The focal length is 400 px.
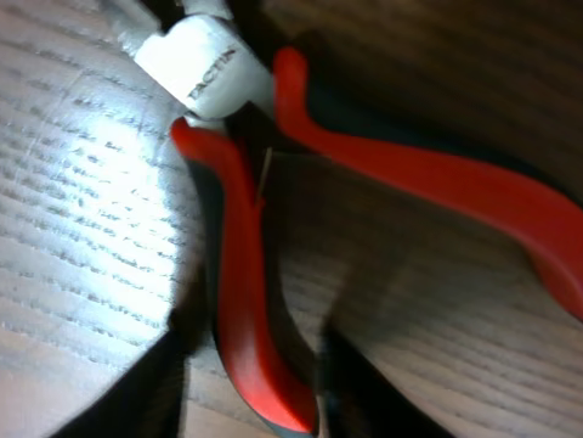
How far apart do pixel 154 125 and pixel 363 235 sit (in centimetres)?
4.7

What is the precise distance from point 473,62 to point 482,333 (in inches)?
2.45

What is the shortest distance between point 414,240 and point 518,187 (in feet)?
0.070

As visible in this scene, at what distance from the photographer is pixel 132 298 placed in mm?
89

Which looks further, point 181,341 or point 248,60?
point 181,341

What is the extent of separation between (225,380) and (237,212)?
5.5cm

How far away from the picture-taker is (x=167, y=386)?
0.075m

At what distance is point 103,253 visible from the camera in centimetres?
8.3

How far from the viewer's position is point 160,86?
0.222ft

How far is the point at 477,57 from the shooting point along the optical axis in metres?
0.069

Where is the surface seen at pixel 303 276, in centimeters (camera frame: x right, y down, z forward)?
(0.2, 1.3, 8.8)

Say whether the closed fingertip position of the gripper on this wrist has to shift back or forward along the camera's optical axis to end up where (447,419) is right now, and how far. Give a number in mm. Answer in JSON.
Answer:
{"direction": "forward", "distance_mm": 18}

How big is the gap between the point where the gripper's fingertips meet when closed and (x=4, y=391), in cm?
7.2

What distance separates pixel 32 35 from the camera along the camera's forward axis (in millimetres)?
62

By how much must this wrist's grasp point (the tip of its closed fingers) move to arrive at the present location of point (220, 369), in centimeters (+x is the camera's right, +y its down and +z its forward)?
(-0.8, 0.4, 0.6)

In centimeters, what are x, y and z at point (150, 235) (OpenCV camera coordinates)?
(-3.0, 0.4, 8.2)

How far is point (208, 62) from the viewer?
0.201ft

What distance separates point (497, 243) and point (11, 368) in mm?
123

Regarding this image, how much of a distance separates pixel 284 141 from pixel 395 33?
0.083ft

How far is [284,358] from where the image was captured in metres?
0.099

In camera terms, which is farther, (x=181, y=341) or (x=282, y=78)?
(x=181, y=341)

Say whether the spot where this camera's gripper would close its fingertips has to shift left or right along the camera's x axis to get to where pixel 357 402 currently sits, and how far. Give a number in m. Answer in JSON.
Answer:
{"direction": "right", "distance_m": 0.021}

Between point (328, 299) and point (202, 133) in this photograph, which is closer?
point (202, 133)

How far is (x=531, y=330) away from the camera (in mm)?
98

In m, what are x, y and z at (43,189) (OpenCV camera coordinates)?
(-0.051, -0.006, 0.076)
